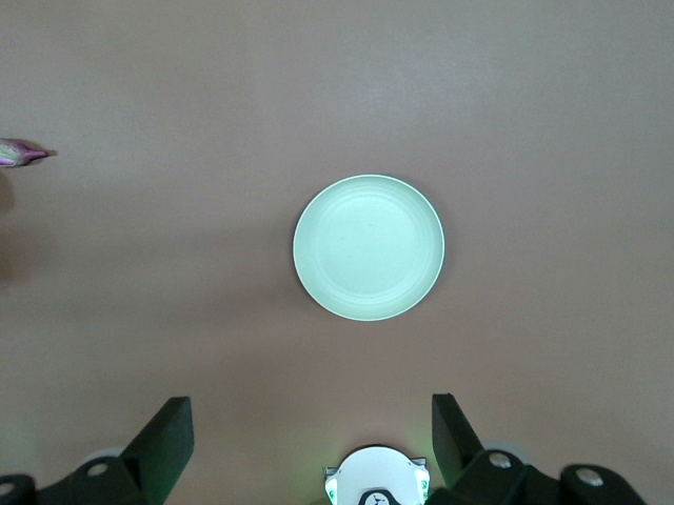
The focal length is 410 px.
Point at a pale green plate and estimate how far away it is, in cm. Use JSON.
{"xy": [369, 246], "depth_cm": 62.8}
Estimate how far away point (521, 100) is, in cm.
57.4
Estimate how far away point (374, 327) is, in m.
0.667
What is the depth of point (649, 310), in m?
0.650
